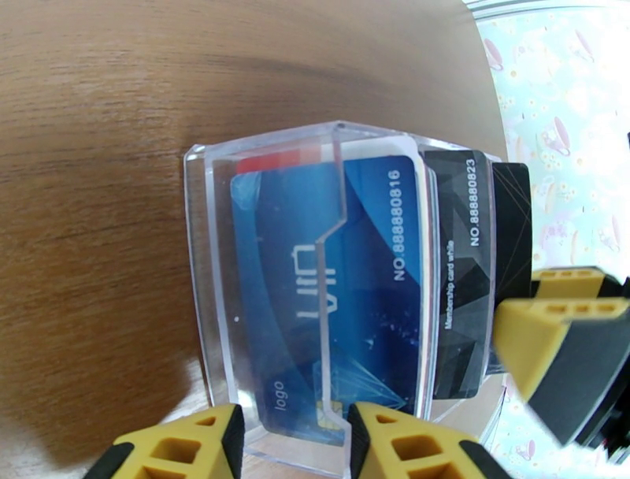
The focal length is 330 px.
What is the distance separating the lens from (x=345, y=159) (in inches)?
2.86

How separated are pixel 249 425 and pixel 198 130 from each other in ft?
0.28

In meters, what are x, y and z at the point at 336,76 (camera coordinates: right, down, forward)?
(0.017, -0.079, 0.137)

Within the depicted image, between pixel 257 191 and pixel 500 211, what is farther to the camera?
pixel 500 211

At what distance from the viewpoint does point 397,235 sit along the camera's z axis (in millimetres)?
70

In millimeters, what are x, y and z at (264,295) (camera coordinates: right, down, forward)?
(-10, 12, 87)

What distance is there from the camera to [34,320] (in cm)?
6.3

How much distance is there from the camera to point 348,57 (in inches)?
5.62

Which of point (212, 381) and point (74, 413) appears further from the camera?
point (212, 381)

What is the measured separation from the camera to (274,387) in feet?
0.30

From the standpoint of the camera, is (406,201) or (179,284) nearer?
(406,201)

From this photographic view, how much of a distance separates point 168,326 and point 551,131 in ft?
1.94

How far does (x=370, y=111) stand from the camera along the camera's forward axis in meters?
0.15

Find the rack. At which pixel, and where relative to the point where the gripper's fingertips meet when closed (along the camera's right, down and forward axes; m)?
(200, 260), offset (-0.033, -0.045, 0.007)

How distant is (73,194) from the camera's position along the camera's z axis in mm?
71

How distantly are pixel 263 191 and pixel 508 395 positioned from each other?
2.201 ft

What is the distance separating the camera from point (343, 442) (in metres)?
0.08
